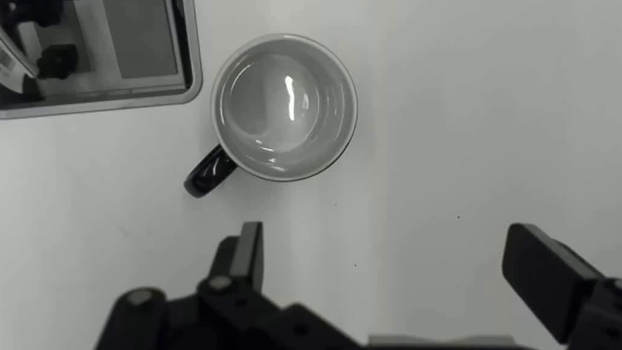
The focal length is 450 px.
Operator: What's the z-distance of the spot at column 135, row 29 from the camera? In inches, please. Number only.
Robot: 12.8
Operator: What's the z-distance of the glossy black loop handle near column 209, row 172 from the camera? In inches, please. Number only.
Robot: 10.1
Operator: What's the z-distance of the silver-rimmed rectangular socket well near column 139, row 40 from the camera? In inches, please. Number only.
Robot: 12.9
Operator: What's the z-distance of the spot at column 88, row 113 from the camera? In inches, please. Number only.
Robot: 13.0
